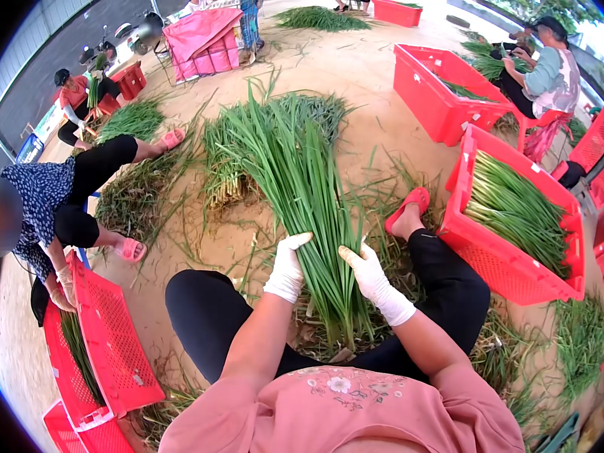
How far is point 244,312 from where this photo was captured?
393 millimetres

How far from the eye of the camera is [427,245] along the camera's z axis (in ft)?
1.838

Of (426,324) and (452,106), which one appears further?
(452,106)

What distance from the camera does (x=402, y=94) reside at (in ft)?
3.512

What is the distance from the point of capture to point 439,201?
808mm

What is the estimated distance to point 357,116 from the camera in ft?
3.423

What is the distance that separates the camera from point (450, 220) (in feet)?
1.621

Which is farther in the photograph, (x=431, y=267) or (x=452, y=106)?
(x=452, y=106)

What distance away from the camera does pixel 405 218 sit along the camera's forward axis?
0.716 meters

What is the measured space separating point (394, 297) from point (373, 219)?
0.475 meters

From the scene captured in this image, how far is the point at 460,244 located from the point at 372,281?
0.382 metres

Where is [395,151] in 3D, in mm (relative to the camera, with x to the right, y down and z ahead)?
(407, -330, 926)

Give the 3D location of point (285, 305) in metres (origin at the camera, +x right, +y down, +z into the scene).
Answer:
(-0.029, 0.140, 0.396)

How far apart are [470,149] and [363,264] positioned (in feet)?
1.696

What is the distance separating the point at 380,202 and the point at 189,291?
2.324 feet

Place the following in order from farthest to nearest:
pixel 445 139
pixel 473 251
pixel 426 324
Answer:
pixel 445 139
pixel 473 251
pixel 426 324

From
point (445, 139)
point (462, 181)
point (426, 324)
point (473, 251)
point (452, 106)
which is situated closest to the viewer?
point (426, 324)

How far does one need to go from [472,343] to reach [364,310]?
26.5 cm

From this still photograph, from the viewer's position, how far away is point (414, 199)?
74.9cm

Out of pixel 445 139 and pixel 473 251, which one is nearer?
pixel 473 251

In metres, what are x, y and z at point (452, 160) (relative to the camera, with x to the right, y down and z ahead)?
(0.718, -0.319, 0.909)

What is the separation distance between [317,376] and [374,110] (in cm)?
117.9

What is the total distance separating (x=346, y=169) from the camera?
0.917 meters
